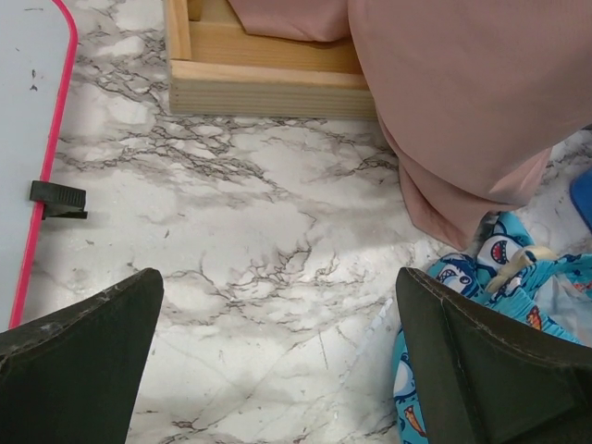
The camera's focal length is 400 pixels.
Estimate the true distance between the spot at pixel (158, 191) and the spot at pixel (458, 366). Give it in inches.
About 11.2 in.
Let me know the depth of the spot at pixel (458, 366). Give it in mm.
Maybe 94 mm.
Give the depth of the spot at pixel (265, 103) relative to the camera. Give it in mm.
Approximately 354 mm.
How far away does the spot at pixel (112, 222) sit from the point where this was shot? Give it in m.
I'd say 0.309 m.
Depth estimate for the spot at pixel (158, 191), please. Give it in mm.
Its depth is about 327 mm.
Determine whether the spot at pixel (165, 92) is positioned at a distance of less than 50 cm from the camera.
Yep
